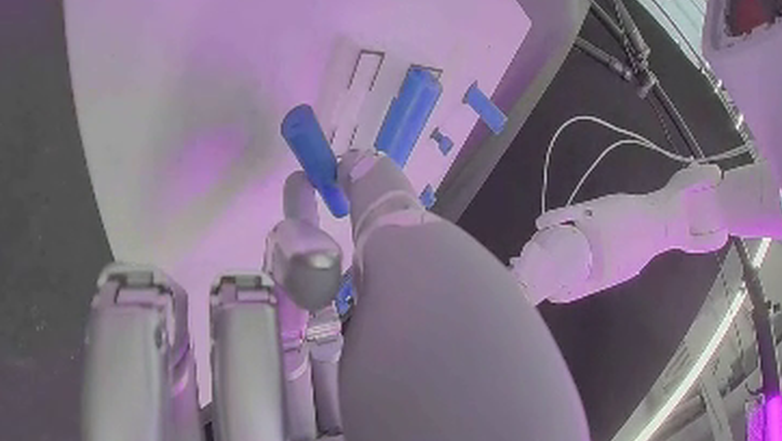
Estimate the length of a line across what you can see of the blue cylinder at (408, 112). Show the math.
Physical span: about 2.3 cm
Edge pixels: (392, 104), (427, 121)
Apparent span = sqrt((427 - 392)^2 + (121 - 104)^2) = 39 px
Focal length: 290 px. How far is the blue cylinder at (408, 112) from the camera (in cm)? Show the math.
Depth = focal length * physical span / apparent span = 290 * 2.3 / 39 = 17.1 cm
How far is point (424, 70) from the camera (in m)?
0.151
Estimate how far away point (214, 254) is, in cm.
15.4
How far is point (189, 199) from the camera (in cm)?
11.8
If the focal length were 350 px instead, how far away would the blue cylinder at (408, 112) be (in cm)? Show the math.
Depth = focal length * physical span / apparent span = 350 * 2.3 / 39 = 20.6 cm
